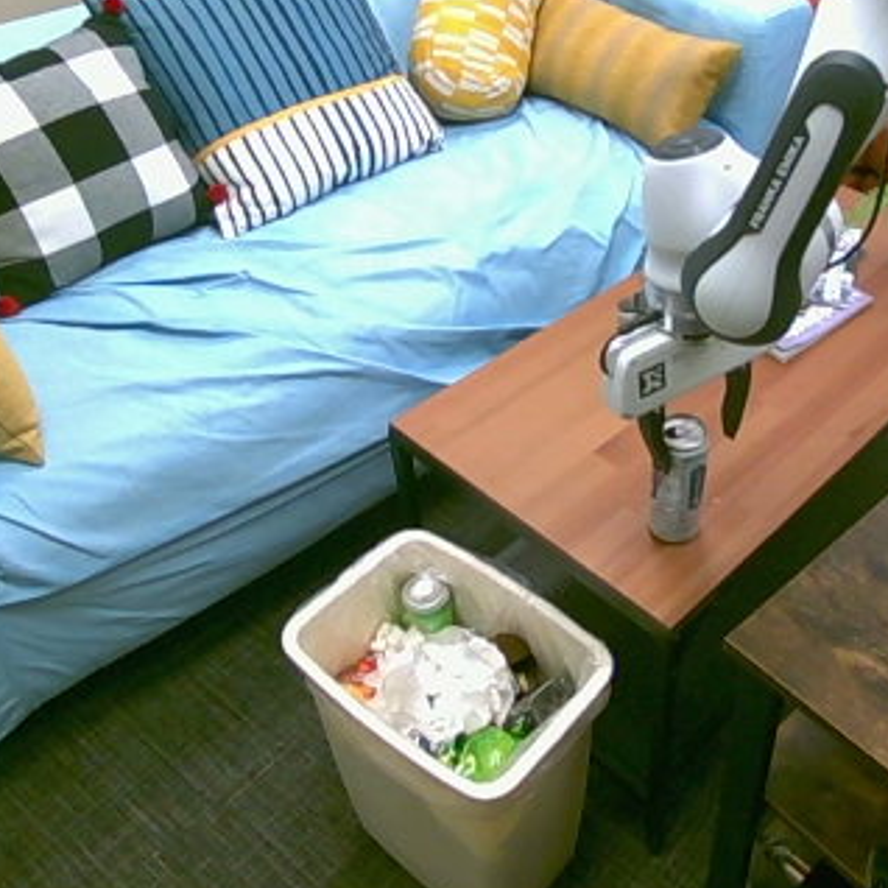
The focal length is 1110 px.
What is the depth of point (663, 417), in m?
1.076
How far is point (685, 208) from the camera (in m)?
0.951
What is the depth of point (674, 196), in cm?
94.9
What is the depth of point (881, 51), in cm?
77.6
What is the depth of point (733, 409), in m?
1.138
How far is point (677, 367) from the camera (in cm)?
104.8
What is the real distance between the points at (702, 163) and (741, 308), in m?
0.143
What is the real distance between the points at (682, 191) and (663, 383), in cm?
20.0
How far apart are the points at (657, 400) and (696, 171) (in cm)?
23.5
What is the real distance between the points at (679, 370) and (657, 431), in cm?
7.0
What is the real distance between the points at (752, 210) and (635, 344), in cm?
22.7
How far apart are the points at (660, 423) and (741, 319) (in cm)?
23.8
